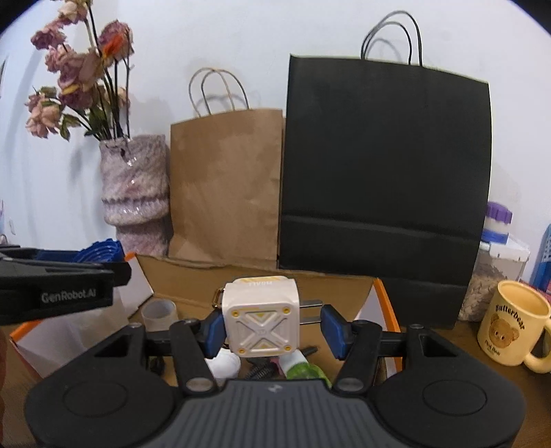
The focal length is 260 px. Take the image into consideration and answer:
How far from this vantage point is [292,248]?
311 mm

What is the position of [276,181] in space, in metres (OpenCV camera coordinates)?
(-0.001, -0.092, 0.343)

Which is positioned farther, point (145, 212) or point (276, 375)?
point (145, 212)

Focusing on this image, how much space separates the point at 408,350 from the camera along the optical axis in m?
0.071

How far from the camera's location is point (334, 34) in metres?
0.290

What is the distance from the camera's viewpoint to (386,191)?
26.0 cm

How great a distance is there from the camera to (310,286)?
29.1 cm

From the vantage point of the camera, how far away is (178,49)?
35.5cm

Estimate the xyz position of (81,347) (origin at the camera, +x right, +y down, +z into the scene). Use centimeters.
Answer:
(-18.6, 9.4, 17.8)

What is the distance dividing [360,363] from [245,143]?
33.2 cm

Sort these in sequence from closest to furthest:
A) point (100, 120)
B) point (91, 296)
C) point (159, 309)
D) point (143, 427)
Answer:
point (143, 427) → point (91, 296) → point (159, 309) → point (100, 120)

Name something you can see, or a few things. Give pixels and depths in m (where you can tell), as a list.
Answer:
- yellow bear-print mug (513, 324)
- green bottle (305, 369): 0.183 m
- clear lidded container (496, 272)
- white cube-shaped plug adapter (260, 318): 0.124 m

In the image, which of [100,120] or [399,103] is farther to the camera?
[100,120]

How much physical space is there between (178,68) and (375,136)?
0.388 metres

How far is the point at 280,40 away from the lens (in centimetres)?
31.4

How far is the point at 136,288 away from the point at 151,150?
0.219m

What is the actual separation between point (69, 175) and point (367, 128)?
778 millimetres

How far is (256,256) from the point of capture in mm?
367
